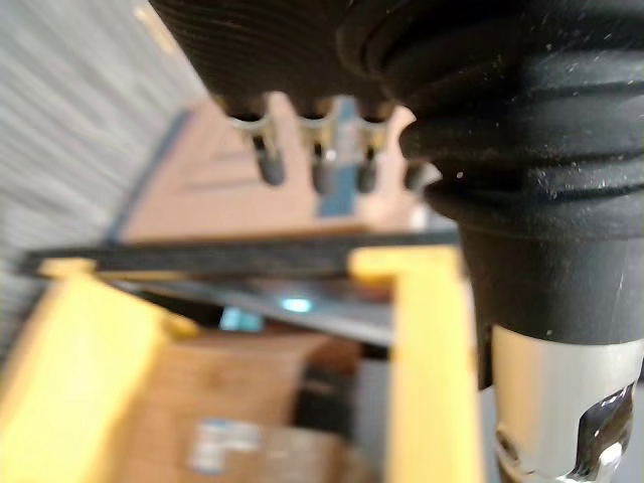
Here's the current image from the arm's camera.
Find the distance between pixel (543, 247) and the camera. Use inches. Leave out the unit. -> 2.2
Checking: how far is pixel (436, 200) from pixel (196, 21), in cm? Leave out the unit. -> 6.8
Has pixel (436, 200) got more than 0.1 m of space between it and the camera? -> no
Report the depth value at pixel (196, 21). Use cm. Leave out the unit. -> 6.9
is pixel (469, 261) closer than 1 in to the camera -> no
